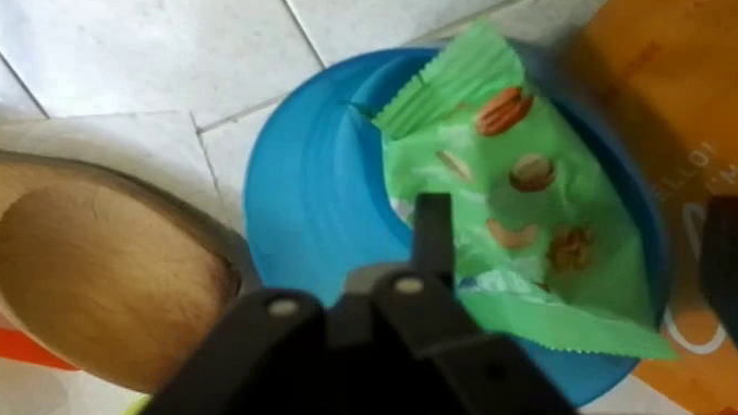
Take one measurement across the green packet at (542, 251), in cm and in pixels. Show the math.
Actual size ≈ 9.1 cm
Edges: (418, 73), (614, 353)
Size in pixels = √((614 − 418)² + (353 − 73)²) = 342 px
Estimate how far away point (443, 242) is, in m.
0.142
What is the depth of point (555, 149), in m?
0.188
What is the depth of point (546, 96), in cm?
18.4
